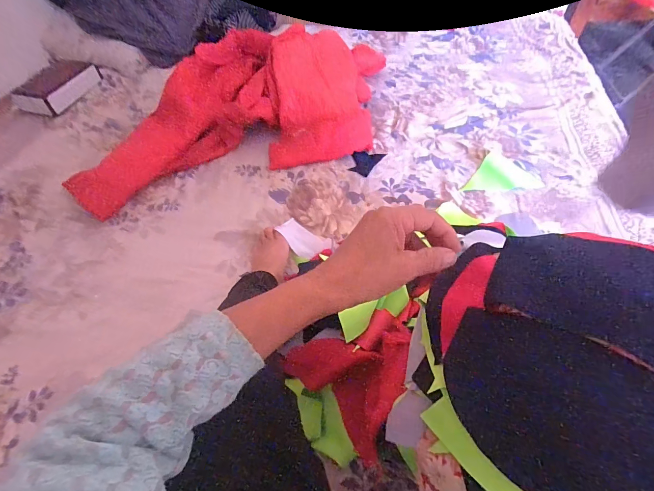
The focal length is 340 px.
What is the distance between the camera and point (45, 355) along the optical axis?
597 millimetres

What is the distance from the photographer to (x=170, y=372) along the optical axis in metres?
0.230

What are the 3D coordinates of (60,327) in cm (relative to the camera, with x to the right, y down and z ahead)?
(-50.6, 15.5, 63.9)

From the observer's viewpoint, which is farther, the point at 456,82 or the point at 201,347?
the point at 456,82

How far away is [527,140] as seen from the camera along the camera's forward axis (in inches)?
35.32

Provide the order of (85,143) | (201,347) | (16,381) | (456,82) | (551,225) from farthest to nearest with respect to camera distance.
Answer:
(456,82) > (85,143) > (551,225) > (16,381) > (201,347)

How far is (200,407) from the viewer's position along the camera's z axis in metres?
0.230

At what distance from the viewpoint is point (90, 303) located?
26.50 inches

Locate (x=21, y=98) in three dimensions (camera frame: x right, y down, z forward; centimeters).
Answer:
(-87.6, -42.1, 96.6)

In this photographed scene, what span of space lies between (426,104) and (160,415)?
3.426 feet

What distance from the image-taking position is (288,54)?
2.955ft

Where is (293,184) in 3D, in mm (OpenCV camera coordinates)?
(-82, -150, 827)

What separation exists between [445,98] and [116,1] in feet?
3.764

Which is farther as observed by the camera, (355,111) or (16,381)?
(355,111)

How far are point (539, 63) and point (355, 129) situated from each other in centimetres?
73.9

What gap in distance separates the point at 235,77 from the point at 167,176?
339mm

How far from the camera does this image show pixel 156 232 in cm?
76.5

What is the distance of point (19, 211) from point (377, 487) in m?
0.902

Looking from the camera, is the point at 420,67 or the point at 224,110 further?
the point at 420,67

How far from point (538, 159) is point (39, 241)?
3.828 ft

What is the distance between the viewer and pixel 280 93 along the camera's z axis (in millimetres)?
868

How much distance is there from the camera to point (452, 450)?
0.253 meters

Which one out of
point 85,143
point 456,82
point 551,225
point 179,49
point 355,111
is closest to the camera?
point 551,225
